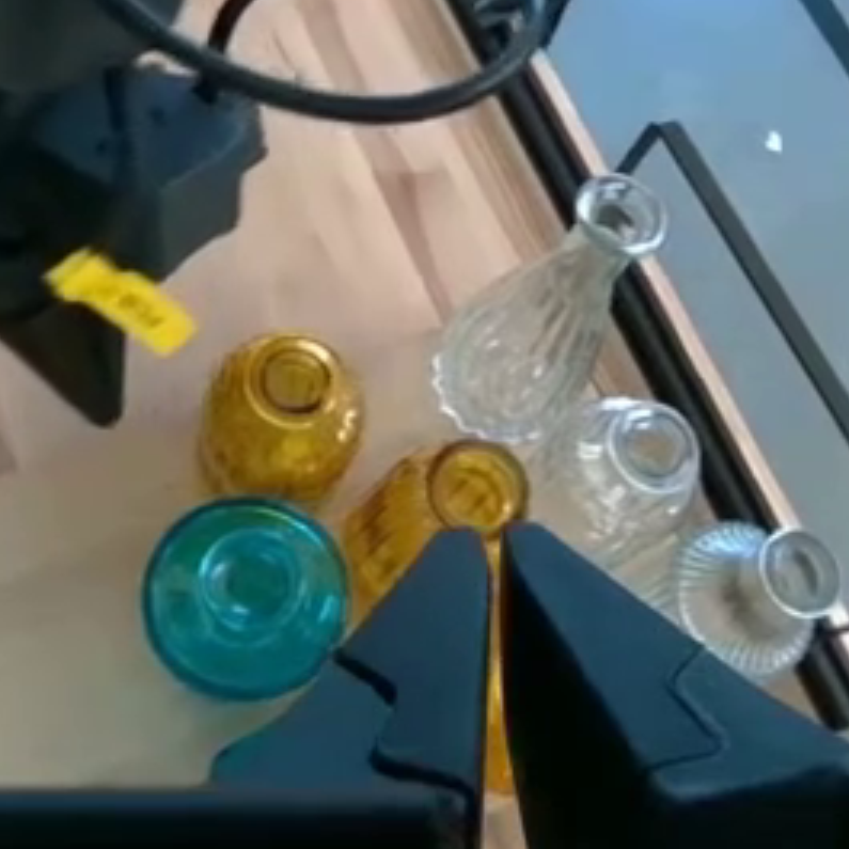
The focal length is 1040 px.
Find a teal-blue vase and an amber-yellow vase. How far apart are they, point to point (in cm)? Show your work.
Teal-blue vase: pixel (248, 597), depth: about 33.5 cm
Amber-yellow vase: pixel (283, 418), depth: about 37.1 cm
Gap across the image: about 5.7 cm
Depth gap = 37.1 - 33.5 = 3.6 cm
Straight-line distance = sqrt(gap across the image^2 + depth gap^2) = sqrt(5.7^2 + 3.6^2) = 6.7 cm
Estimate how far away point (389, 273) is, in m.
0.559
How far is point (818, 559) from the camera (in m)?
0.349
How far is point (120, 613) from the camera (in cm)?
41.5
